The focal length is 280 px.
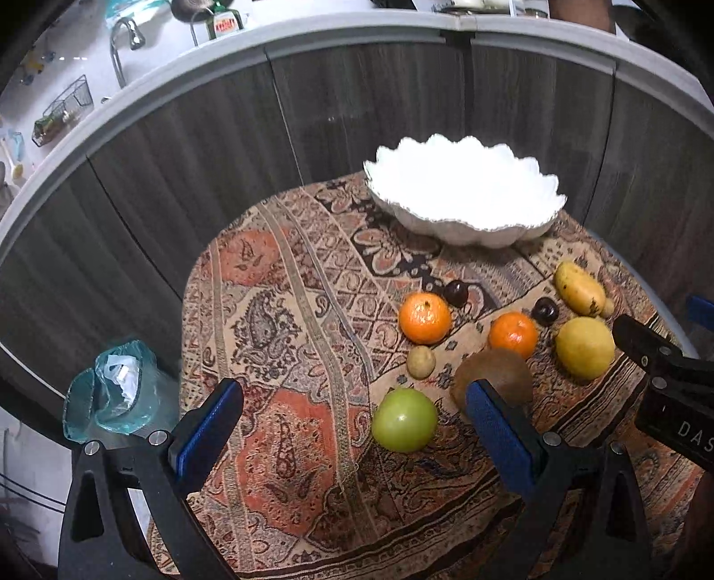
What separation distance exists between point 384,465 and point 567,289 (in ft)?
0.82

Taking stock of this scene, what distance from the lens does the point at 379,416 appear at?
0.566ft

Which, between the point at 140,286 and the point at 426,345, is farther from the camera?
the point at 140,286

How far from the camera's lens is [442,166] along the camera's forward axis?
41.1 centimetres

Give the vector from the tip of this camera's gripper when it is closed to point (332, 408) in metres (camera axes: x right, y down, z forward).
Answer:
(-0.018, 0.053, 0.087)

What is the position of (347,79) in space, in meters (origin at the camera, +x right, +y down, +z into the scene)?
(-0.013, -0.438, 0.405)

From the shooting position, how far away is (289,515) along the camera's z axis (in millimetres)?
160

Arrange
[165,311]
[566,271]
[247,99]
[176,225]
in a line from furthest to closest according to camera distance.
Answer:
[165,311], [176,225], [247,99], [566,271]

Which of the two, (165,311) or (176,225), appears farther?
(165,311)

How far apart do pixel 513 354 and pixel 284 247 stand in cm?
30.7

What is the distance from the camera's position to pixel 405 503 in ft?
0.52

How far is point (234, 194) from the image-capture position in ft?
1.63

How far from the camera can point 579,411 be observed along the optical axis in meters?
0.17

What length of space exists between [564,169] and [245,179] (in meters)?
0.63

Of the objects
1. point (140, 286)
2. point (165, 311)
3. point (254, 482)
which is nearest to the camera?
point (254, 482)

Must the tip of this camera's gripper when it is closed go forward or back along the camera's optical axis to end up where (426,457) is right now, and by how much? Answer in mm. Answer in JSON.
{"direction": "forward", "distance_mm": 48}

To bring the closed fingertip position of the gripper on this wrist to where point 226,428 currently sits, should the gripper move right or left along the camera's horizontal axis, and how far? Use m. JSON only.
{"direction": "left", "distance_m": 0.048}

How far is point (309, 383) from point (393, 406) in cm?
9.0

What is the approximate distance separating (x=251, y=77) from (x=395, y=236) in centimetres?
39.5

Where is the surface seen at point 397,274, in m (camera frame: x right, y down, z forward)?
(0.049, -0.032, 0.305)

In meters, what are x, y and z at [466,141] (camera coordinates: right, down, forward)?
(0.199, -0.286, 0.395)

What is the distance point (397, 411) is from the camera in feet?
0.55

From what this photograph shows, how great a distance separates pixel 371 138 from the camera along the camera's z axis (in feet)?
1.71

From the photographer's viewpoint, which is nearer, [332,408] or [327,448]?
[327,448]

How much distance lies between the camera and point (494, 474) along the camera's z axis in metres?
0.16

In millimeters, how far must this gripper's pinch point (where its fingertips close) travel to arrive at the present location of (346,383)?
105

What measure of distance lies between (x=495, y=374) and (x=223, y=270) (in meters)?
0.35
